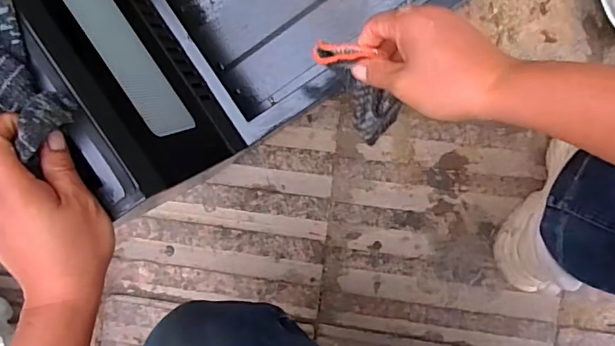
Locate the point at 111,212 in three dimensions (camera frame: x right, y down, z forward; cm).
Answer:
(-12.8, 2.6, 31.9)

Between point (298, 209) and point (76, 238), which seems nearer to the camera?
point (76, 238)

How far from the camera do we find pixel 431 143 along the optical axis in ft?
2.109

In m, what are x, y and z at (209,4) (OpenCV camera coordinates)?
(-0.127, -0.217, 0.631)

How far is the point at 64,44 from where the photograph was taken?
0.337 metres

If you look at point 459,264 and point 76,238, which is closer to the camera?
point 76,238

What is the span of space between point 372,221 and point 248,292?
19.1cm

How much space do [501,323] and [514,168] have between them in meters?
0.199

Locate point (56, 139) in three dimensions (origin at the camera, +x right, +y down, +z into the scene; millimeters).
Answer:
(-162, -22, 313)

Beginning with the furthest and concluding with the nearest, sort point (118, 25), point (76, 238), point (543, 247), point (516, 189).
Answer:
1. point (516, 189)
2. point (543, 247)
3. point (118, 25)
4. point (76, 238)

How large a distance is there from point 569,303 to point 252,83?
490 millimetres

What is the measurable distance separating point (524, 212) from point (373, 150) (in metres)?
0.195

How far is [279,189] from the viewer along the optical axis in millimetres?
659

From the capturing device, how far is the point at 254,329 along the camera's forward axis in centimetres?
44.3

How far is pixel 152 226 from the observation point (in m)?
0.671

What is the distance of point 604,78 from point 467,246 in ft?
1.355

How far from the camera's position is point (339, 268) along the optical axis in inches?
26.15

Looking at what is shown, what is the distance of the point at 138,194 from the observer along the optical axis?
12.56 inches

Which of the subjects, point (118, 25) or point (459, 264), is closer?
point (118, 25)

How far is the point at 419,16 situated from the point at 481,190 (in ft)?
1.207

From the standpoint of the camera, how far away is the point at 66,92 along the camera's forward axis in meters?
0.314

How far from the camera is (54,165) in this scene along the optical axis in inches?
12.07

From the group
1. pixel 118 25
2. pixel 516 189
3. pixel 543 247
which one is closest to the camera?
pixel 118 25
